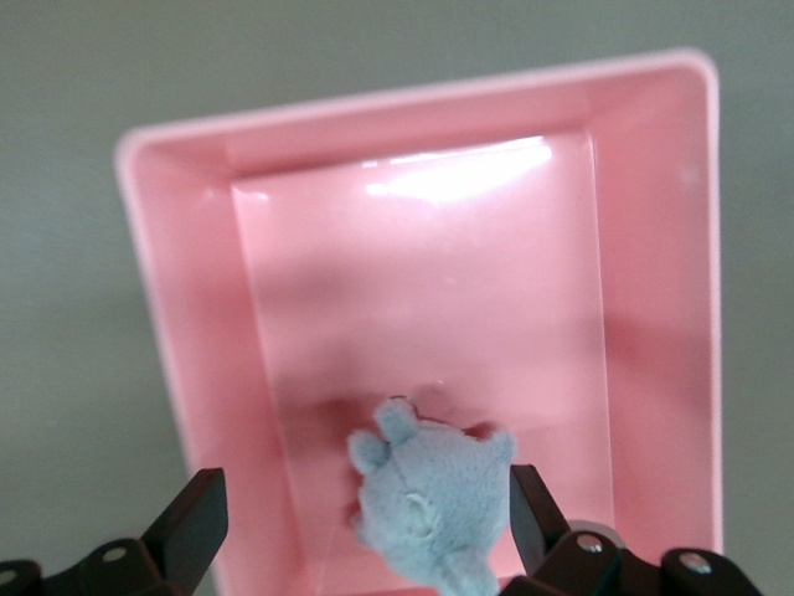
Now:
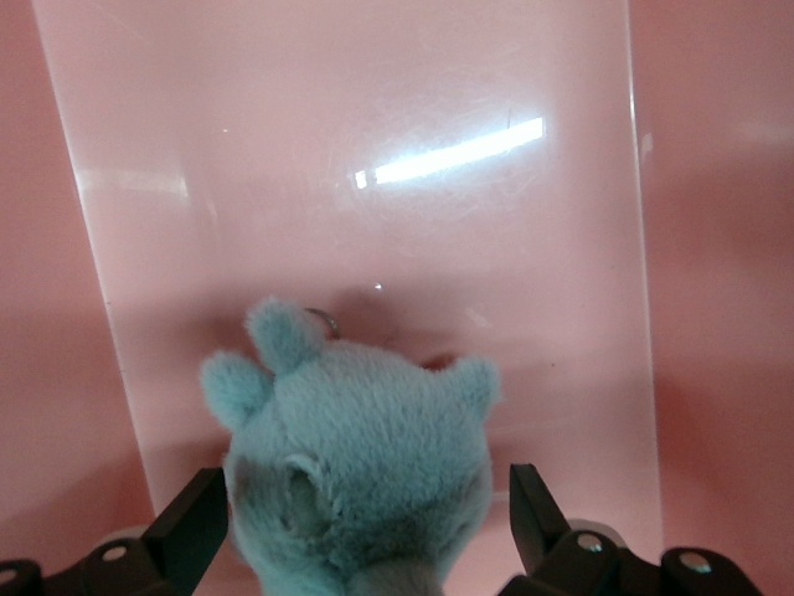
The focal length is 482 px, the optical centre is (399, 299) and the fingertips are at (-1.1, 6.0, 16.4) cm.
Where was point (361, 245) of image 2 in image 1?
[431, 358]
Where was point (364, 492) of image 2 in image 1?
[449, 514]
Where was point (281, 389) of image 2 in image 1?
[396, 454]
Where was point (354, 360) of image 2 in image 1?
[437, 438]
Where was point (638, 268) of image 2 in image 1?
[601, 369]
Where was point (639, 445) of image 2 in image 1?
[601, 478]
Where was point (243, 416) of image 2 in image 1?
[374, 467]
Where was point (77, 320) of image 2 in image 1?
[257, 412]
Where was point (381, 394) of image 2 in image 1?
[455, 459]
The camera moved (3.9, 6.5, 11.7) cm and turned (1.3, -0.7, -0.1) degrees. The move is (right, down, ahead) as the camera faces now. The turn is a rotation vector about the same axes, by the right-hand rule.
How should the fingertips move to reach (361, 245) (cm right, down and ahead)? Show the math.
Match in image 1: (431, 358)
Lens distortion: small
Corrected for the turn = (431, 358) rotated by (-1.3, 0.7, 0.1) degrees = (437, 369)
Disparity in y = 369 − 245 = 124 px
Pixels from centre = 369 − 299 = 70 px
Depth = (focal length × move down − pixels from centre × move ahead) ÷ disparity = (482 × 6.5 − 70 × 11.7) ÷ 124 = (3133 − 819) ÷ 124 = 2314 ÷ 124 = 18.7 cm
Right of the camera = (x − centre x) × depth ÷ focal length = (361 − 399) × 18.7 ÷ 482 = -1.5 cm
Down from the camera = (y − centre y) × depth ÷ focal length = (245 − 299) × 18.7 ÷ 482 = -2.1 cm
Offset = (right, down, depth) − fingertips = (-1.5, -2.1, 18.7) − (-1.1, 6.0, 16.4) = (-0.4, -8.1, 2.3) cm
Would closing now pinch that exact spot? no
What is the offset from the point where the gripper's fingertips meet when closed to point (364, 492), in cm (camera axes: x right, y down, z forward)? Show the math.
Match in image 1: (449, 514)
Lens distortion: small
Corrected for the turn = (449, 514) rotated by (-1.3, 0.7, 0.1) degrees = (455, 528)
Disparity in x = 455 − 364 = 91 px
Pixels from centre = 455 − 399 = 56 px
Depth = (focal length × move right − pixels from centre × move ahead) ÷ disparity = (482 × 3.9 − 56 × 11.7) ÷ 91 = (1879.8 − 655.2) ÷ 91 = 1224.6 ÷ 91 = 13.5 cm
Right of the camera = (x − centre x) × depth ÷ focal length = (364 − 399) × 13.5 ÷ 482 = -1.0 cm
Down from the camera = (y − centre y) × depth ÷ focal length = (492 − 299) × 13.5 ÷ 482 = 5.4 cm
Offset = (right, down, depth) − fingertips = (-1.0, 5.4, 13.5) − (-1.1, 6.0, 16.4) = (0.1, -0.6, -2.9) cm
Would closing now pinch that exact spot? maybe
